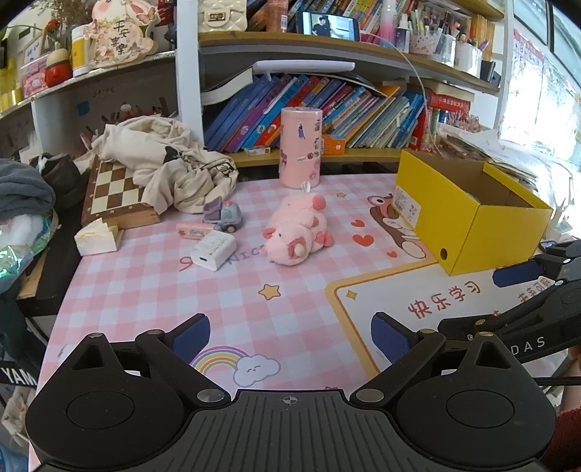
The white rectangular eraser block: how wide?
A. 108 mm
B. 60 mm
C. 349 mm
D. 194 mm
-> B
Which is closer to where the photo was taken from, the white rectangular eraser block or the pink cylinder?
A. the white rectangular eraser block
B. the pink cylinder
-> A
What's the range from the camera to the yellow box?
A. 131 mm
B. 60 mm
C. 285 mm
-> C
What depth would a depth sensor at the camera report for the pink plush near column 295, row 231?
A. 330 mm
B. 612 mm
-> A
